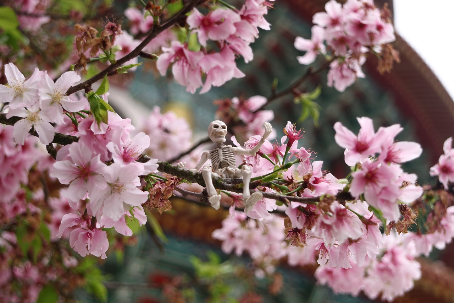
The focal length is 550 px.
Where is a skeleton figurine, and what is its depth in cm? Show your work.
Location: (228, 163)
Opposite edges: (221, 121), (245, 211)
Apparent size = sqrt((245 - 221)^2 + (211 - 121)^2) = 93 px
Real size: about 5.8 cm
Depth = focal length * real size / apparent size = 550 * 5.8 / 93 = 34.3 cm
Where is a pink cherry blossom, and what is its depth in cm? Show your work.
Location: (378, 187)
Opposite edges: (362, 163), (399, 215)
Apparent size = sqrt((399 - 362)^2 + (215 - 163)^2) = 64 px
Real size: about 3.5 cm
Depth = focal length * real size / apparent size = 550 * 3.5 / 64 = 30.1 cm
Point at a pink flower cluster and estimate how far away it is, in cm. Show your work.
Location: (102, 181)
Opposite edges: (91, 253), (113, 113)
Apparent size = sqrt((113 - 91)^2 + (253 - 113)^2) = 142 px
Real size: about 8.5 cm
Depth = focal length * real size / apparent size = 550 * 8.5 / 142 = 32.9 cm
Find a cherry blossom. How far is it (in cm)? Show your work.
Location: (79, 172)
Opposite edges: (79, 199), (80, 142)
Apparent size = sqrt((80 - 79)^2 + (199 - 142)^2) = 57 px
Real size: about 3.4 cm
Depth = focal length * real size / apparent size = 550 * 3.4 / 57 = 32.8 cm
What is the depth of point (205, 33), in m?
0.366
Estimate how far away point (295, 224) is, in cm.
32.6
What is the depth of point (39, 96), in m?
0.343
